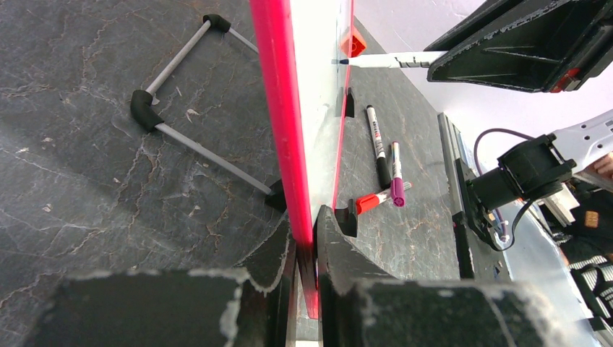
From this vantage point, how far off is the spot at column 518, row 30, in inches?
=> Roughly 7.7 in from the viewpoint.
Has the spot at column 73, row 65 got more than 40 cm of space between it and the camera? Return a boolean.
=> False
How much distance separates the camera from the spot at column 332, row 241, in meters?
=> 0.100 m, roughly.
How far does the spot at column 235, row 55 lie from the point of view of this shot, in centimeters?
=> 28.1 cm, roughly.
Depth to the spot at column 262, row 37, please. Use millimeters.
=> It's 59 mm away.
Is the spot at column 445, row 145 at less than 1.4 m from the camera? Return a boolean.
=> True
